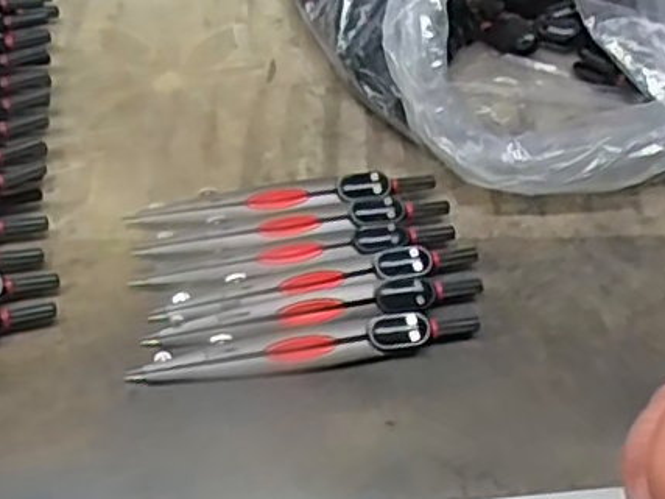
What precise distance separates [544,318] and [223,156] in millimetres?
159

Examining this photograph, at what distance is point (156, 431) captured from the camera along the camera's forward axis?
30.8 cm

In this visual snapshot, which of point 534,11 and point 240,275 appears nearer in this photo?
point 240,275

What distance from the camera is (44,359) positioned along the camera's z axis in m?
0.324

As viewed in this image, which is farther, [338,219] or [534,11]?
[534,11]

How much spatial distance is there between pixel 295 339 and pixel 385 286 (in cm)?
4.3

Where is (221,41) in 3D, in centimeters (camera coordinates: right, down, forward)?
(-5.8, -10.8, 45.4)

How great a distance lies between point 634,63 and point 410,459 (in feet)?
0.779

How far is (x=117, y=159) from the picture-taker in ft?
1.301

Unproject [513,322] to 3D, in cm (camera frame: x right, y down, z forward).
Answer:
(7.2, 2.9, 35.4)

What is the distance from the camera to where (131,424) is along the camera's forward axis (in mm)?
309

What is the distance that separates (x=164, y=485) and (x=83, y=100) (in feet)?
0.671

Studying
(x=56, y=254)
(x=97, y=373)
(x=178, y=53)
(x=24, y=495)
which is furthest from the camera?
(x=178, y=53)

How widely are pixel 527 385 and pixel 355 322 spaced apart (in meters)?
0.069

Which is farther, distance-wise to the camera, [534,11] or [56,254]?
[534,11]

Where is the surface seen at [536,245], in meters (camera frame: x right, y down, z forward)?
(0.088, -0.002, 0.382)

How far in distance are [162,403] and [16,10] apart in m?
0.226

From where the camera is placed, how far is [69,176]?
1.266ft

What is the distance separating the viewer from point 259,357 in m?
0.324

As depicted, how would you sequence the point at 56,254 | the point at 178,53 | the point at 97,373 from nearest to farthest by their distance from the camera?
1. the point at 97,373
2. the point at 56,254
3. the point at 178,53

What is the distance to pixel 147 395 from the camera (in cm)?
31.6

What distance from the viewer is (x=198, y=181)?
0.388m

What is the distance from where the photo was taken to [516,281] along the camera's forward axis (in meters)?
0.369
